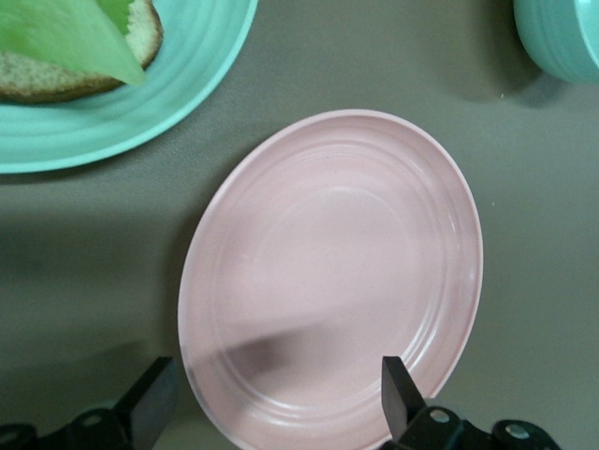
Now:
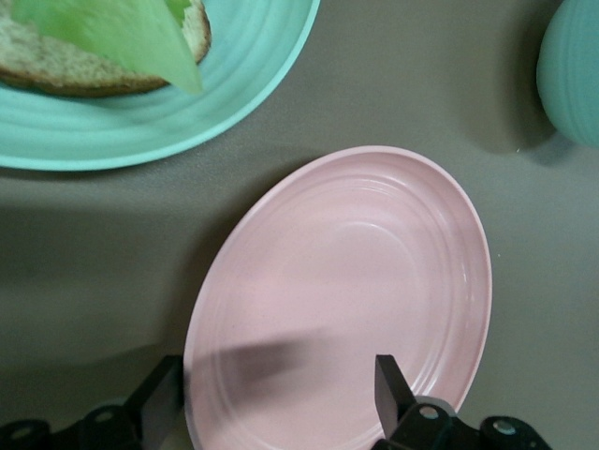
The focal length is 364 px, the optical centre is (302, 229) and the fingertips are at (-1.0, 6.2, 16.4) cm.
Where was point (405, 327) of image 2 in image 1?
[400, 289]
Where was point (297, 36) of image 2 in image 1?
[245, 14]
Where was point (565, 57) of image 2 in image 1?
out of view
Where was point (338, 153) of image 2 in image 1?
[303, 122]
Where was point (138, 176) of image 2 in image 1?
[119, 169]
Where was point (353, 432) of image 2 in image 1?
[357, 384]
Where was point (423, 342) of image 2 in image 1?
[419, 301]
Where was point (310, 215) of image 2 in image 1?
[287, 186]
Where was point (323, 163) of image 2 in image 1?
[288, 134]
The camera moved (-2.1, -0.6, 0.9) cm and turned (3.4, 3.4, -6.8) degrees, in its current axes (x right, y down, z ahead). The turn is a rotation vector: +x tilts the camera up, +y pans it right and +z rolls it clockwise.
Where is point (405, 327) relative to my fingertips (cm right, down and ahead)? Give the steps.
Match in image 1: (400, 289)
Lens distortion: small
With the camera's turn undone = (400, 289) rotated by (-3.4, -3.4, 6.8) degrees = (369, 320)
Shift in x = 369 - 405 = -36 px
Pixels from centre = 369 - 302 = 67 px
Depth = (focal length · move right - pixels from centre · move ahead) / shift = (364 · (-2.1) - 67 · 0.9) / (-36) = (-764.4 - 60.3) / (-36) = -824.7 / (-36) = 22.9 cm
Right of the camera = (x - centre x) · depth / focal length = (405 - 302) · 22.9 / 364 = 6.5 cm
Down from the camera = (y - centre y) · depth / focal length = (327 - 229) · 22.9 / 364 = 6.2 cm
From the fingertips = (right, down, depth) - fingertips = (6.5, 6.2, 22.9) - (-1.0, 6.2, 16.4) = (7.5, 0.0, 6.5) cm
If I closed now, would that point be between the fingertips? no
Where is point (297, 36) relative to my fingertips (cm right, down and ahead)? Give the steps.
Match in image 1: (245, 14)
Lens distortion: small
With the camera's turn undone = (245, 14) rotated by (-3.4, -3.4, 6.8) degrees = (249, 34)
Shift in x = 249 - 297 = -48 px
Pixels from centre = 249 - 302 = -53 px
Depth = (focal length · move right - pixels from centre · move ahead) / shift = (364 · (-2.1) - (-53) · 0.9) / (-48) = (-764.4 - (-47.7)) / (-48) = -716.7 / (-48) = 14.9 cm
Right of the camera = (x - centre x) · depth / focal length = (297 - 302) · 14.9 / 364 = -0.2 cm
Down from the camera = (y - centre y) · depth / focal length = (36 - 229) · 14.9 / 364 = -7.9 cm
From the fingertips = (right, down, depth) - fingertips = (-0.2, -7.9, 14.9) - (-1.0, 6.2, 16.4) = (0.8, -14.1, -1.5) cm
If I closed now, would that point be between the fingertips? no
